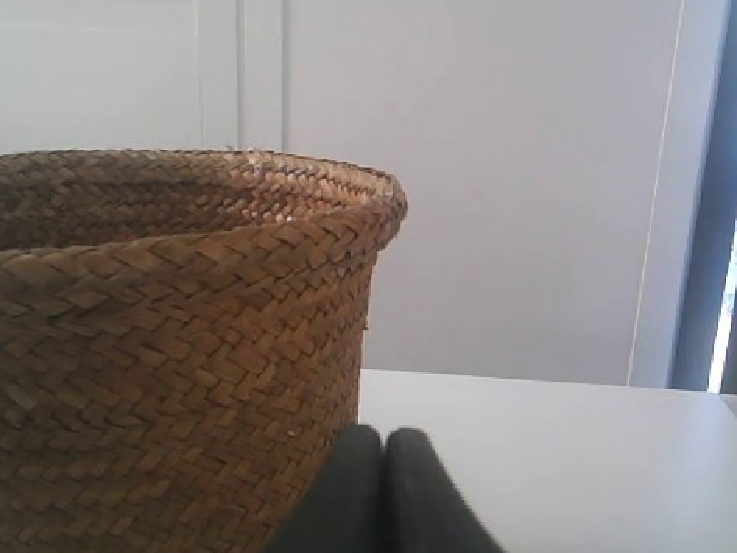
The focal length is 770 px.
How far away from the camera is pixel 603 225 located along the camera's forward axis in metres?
1.11

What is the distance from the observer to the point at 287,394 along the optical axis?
0.961ft

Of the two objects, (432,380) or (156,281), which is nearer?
(156,281)

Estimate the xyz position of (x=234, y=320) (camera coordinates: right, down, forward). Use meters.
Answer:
(-0.046, 0.015, 0.263)

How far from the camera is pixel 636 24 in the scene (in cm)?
102.1

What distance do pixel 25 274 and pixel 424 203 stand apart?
3.001 feet

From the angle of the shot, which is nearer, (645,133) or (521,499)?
(521,499)

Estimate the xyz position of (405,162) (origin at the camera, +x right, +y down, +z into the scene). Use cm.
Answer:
(5.4, -16.3, 109.6)

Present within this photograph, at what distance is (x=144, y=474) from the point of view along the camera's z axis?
27.3 centimetres

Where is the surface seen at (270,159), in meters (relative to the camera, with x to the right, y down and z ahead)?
(-0.057, -0.068, 0.450)

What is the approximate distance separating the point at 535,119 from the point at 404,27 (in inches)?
8.65

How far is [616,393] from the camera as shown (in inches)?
29.66

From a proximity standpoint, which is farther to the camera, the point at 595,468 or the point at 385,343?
the point at 385,343

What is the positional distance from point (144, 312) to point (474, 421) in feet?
1.60

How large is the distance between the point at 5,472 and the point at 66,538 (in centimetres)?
3.3

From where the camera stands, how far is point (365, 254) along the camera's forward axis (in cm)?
29.2

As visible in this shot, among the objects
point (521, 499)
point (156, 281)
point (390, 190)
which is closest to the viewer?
point (156, 281)

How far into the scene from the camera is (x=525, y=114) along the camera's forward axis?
3.497 feet

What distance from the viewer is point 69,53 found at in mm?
1071

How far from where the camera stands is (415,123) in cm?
107.8

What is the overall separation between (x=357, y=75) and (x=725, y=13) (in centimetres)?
49.1

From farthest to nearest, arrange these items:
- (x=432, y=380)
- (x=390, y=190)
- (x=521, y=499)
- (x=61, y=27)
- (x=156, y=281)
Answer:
(x=61, y=27) → (x=432, y=380) → (x=521, y=499) → (x=390, y=190) → (x=156, y=281)

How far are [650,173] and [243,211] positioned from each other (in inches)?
31.06
